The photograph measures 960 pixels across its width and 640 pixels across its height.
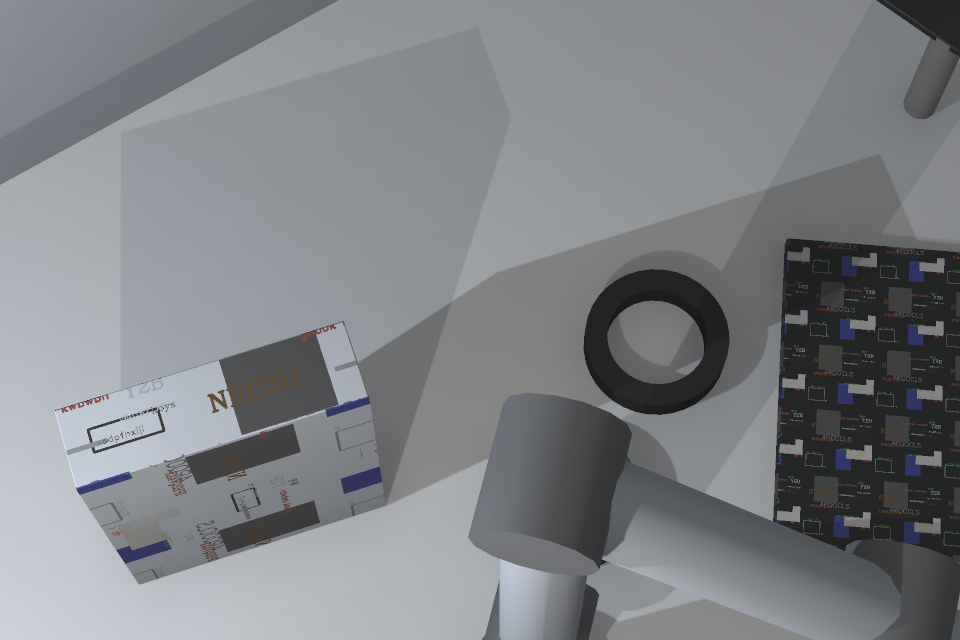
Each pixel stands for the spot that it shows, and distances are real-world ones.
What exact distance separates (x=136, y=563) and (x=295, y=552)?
12.6 cm

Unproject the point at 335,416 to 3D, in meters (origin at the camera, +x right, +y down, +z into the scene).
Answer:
(-0.092, 0.062, 1.373)

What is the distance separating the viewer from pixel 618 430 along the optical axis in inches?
41.66

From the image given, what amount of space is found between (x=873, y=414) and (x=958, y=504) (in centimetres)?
9.2

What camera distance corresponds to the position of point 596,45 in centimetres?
174.2

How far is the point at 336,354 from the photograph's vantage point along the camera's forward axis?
4.492 feet

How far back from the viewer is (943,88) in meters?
1.674

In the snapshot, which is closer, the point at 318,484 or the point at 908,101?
the point at 318,484

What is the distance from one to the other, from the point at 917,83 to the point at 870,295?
0.172 metres

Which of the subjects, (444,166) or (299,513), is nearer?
(299,513)

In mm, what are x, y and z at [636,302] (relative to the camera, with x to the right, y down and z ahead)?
(121, -14, 1663)

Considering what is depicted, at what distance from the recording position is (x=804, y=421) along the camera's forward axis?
1.619 meters

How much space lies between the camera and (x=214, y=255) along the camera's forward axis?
66.11 inches

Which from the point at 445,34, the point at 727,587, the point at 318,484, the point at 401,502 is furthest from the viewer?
the point at 445,34

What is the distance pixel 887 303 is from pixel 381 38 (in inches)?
18.05

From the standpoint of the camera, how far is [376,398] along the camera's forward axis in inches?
64.54

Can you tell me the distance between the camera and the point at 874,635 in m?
1.159
